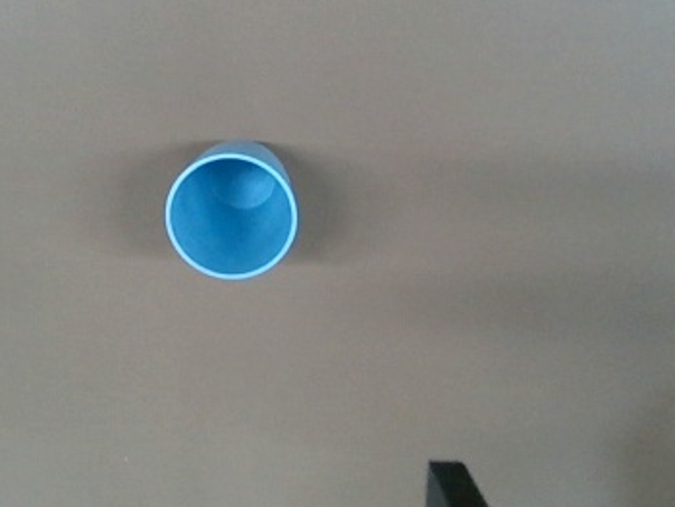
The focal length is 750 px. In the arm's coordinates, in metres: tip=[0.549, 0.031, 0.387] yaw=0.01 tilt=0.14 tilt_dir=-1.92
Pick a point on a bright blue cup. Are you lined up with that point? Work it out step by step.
Bright blue cup: at (230, 213)
Where the gripper would land: (269, 157)
Error right in the picture ≈ -0.029 m
Error up in the picture ≈ -0.040 m
Picture right, in the arm's axes = (cos(yaw), sin(yaw)) = (cos(0.01), sin(0.01)) = (1.000, 0.010)
Picture up, in the arm's axes = (-sin(yaw), cos(yaw)) = (-0.010, 1.000)
Move = error right · picture right + error up · picture up = -0.029 · (1.000, 0.010) + (-0.040) · (-0.010, 1.000) = (-0.029, -0.040) m
Target = tip + move = (0.549, 0.031) + (-0.029, -0.040) = (0.520, -0.009) m
Distance to move = √((-0.029)² + (-0.040)²) = 0.049 m
Lined up (within 0.02 m)? 0.049 ≥ 0.02, so no
